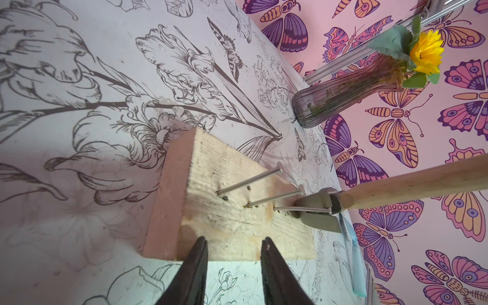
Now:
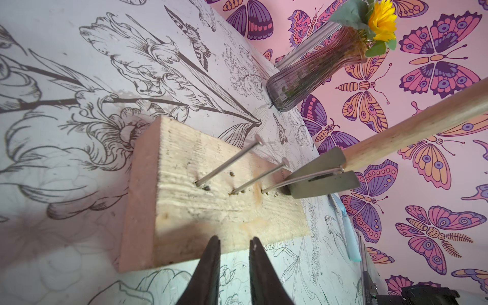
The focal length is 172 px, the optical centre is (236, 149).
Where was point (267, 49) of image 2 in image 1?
[298, 62]
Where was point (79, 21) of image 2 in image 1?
[136, 33]
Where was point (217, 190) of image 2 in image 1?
[234, 201]
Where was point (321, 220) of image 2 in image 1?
[329, 245]
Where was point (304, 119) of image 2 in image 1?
[326, 137]
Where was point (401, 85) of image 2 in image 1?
[440, 119]
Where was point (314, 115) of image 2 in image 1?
[337, 135]
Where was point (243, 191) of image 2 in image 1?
[257, 206]
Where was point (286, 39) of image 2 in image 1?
[319, 54]
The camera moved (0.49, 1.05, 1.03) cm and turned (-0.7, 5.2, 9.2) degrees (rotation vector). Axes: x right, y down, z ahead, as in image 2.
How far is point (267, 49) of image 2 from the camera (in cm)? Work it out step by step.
Same point in image 1: (298, 62)
Lens distortion: small, but non-square pixels can throw off triangulation
Depth by eye ~ 68.3 cm
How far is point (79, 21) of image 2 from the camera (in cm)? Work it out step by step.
Same point in image 1: (136, 33)
Lens distortion: small, but non-square pixels can throw off triangulation
Depth by eye ~ 13.5 cm
